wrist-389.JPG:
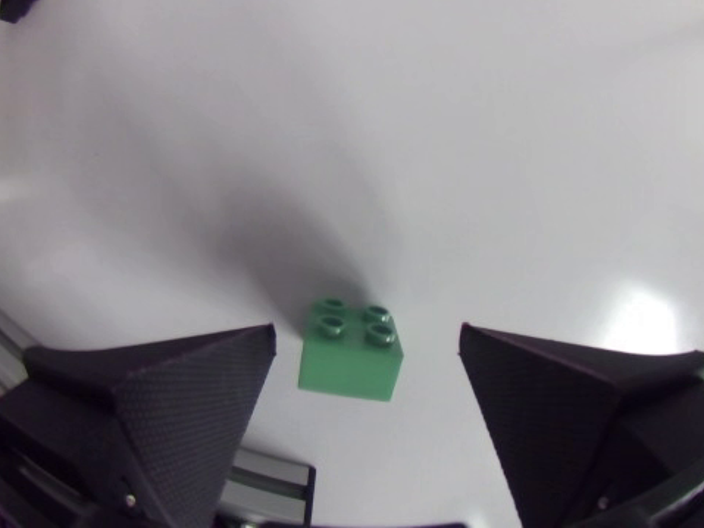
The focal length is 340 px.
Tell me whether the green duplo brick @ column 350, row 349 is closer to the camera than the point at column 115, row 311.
yes
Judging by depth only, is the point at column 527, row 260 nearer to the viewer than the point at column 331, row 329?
no
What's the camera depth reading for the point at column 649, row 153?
4.4 in
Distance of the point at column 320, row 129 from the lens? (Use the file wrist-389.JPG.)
4.4 in
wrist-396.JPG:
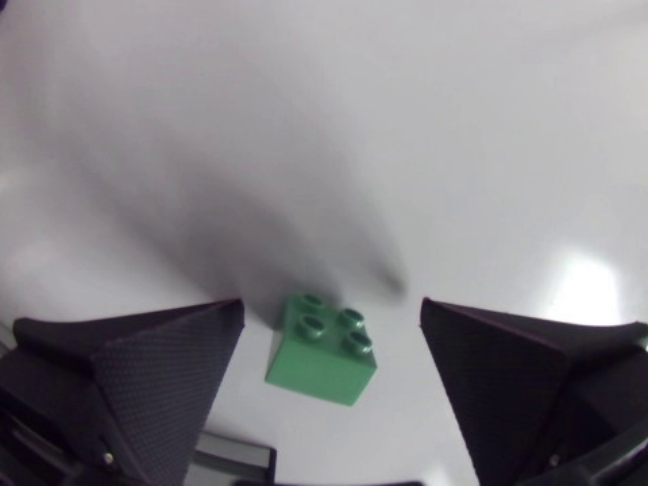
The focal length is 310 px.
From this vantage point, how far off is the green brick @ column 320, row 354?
3.6 in
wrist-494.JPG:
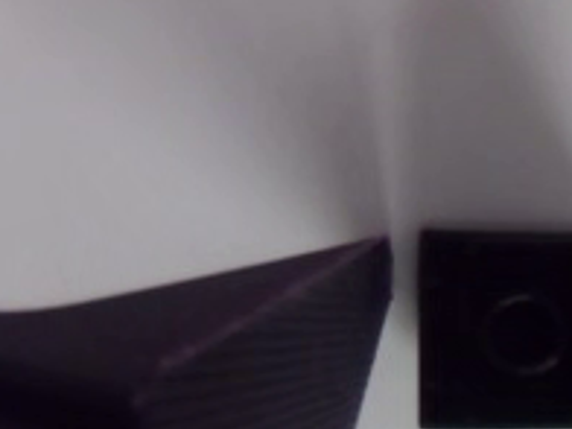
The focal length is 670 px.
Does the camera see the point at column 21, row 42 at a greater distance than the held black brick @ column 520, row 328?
yes
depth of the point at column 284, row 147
4.8 in
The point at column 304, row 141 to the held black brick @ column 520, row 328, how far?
2.0 in
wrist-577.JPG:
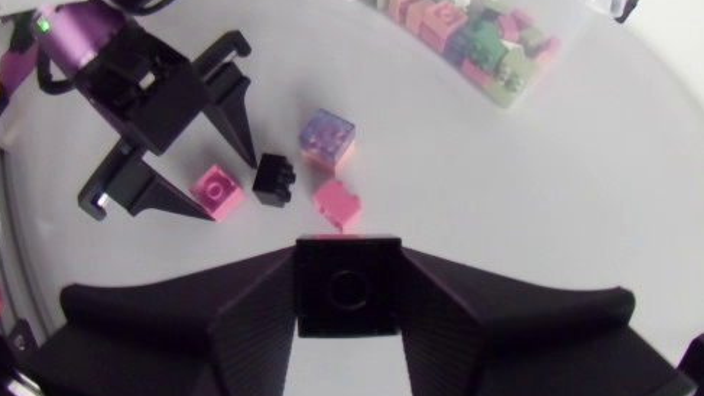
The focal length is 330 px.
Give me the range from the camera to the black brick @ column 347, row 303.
3.8 in
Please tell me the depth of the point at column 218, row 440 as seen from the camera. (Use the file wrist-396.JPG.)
5.4 in
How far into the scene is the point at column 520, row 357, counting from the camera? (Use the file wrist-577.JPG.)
1.5 in
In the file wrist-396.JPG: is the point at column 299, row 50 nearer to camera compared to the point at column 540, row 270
yes
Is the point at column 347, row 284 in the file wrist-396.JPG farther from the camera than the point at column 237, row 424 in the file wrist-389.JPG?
yes
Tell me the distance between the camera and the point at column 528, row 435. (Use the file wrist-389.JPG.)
2.5 in
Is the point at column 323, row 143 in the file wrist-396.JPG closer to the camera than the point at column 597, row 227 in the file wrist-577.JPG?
yes
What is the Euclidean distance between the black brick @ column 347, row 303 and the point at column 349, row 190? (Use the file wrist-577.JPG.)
6.8 in
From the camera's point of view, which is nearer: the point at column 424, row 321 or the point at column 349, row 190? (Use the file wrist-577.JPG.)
the point at column 424, row 321
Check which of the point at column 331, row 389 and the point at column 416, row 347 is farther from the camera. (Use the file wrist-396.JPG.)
the point at column 416, row 347
